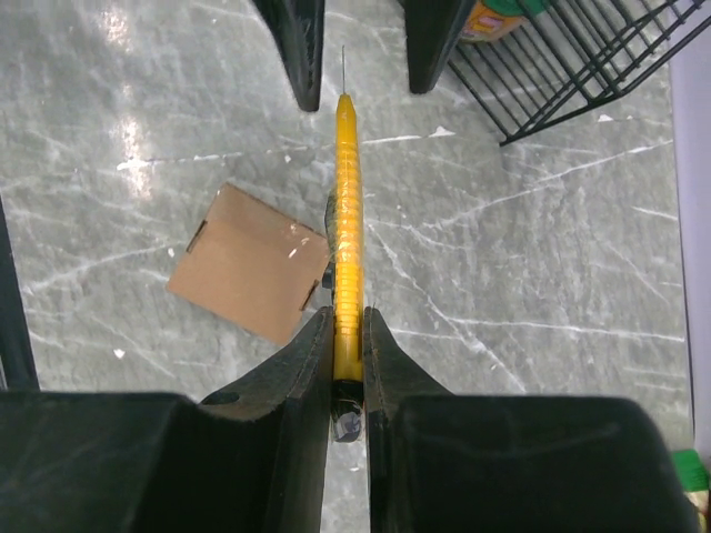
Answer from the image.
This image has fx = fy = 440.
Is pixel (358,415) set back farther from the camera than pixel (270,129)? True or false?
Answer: false
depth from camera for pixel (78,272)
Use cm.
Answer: 39.9 centimeters
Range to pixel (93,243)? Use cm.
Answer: 40.0 centimeters
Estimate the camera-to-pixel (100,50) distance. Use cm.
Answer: 39.0 centimeters
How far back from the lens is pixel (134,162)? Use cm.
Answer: 40.1 centimeters
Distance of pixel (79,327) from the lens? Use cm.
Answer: 40.2 centimeters
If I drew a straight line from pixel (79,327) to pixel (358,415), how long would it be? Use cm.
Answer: 38.0 centimeters
